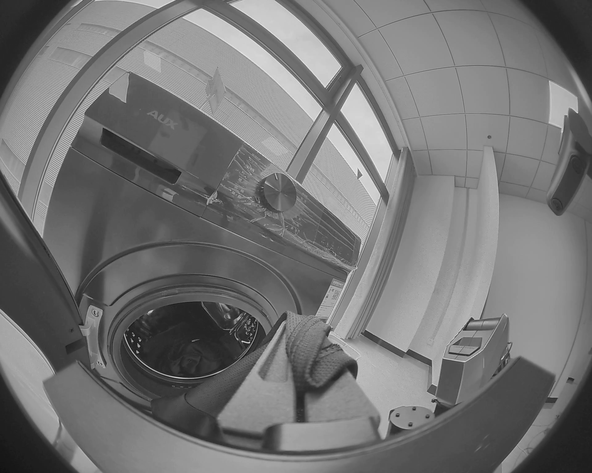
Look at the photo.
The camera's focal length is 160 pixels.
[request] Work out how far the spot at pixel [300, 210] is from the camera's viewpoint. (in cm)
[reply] Close to 27 cm.
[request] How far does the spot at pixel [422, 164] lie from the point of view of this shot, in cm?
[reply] About 206 cm from the camera.
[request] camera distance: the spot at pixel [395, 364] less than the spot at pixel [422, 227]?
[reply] Yes
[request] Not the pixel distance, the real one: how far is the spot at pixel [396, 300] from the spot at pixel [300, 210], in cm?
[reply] It comes to 239 cm.
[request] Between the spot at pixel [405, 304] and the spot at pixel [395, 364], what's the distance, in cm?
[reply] Around 81 cm, point to point.
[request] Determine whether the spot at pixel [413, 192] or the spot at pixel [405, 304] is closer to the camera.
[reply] The spot at pixel [405, 304].
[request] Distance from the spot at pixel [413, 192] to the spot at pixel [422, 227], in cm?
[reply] The distance is about 66 cm.
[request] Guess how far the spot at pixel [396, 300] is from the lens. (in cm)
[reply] Roughly 193 cm from the viewpoint.
